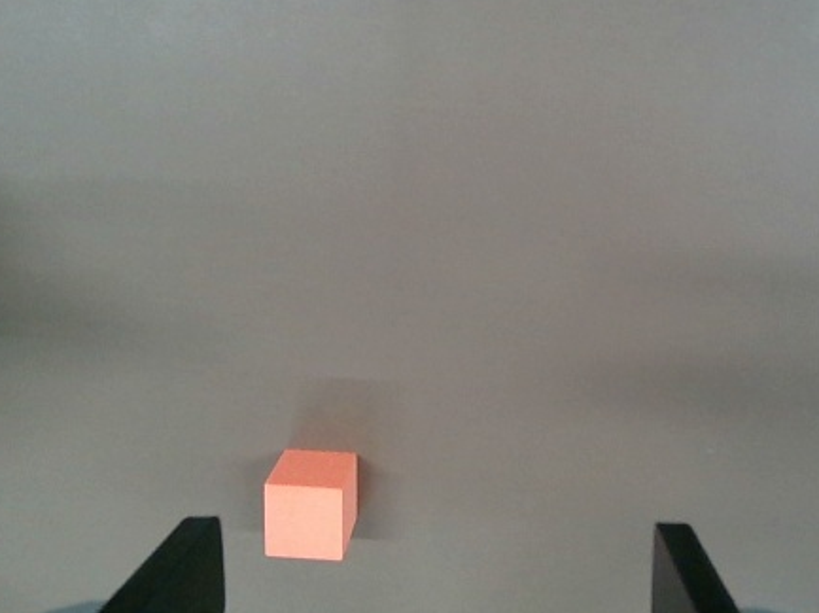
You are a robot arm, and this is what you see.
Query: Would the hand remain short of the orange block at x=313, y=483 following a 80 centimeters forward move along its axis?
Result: no
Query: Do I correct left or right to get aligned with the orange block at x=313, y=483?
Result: left
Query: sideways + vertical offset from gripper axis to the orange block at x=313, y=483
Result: 12.4 centimeters to the left / 15.0 centimeters down
